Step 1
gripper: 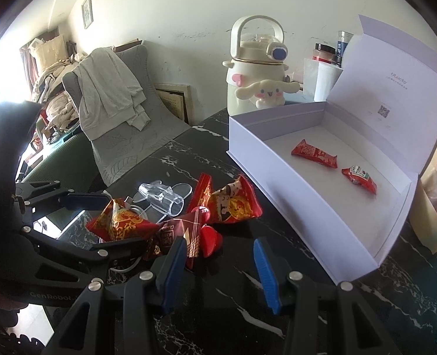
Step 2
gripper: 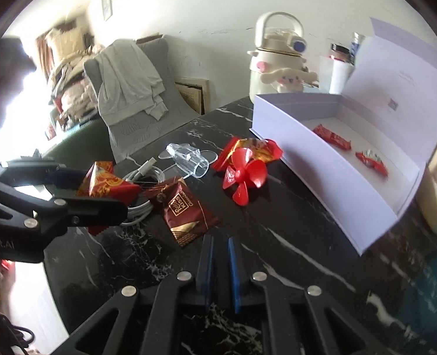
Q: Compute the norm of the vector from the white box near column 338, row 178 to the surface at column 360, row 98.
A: 257 millimeters
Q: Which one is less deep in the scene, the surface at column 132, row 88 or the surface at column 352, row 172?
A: the surface at column 352, row 172
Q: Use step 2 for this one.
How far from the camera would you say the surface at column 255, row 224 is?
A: 155 millimeters
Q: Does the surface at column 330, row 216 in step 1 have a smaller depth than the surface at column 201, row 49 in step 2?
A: yes
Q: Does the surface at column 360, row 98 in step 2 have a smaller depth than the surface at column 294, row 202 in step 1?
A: no
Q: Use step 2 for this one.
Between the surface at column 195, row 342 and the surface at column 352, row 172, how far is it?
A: 180 millimeters
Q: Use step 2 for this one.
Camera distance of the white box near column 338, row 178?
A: 138 millimeters
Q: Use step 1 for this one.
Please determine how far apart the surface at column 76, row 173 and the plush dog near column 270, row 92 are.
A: 941 millimeters
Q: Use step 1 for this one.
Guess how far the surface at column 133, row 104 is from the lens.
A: 723 millimeters
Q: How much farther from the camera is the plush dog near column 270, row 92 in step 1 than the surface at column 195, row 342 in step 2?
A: 144 millimeters
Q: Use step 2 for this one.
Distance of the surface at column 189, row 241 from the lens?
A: 145 millimeters
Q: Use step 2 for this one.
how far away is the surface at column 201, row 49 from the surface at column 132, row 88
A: 384 millimeters
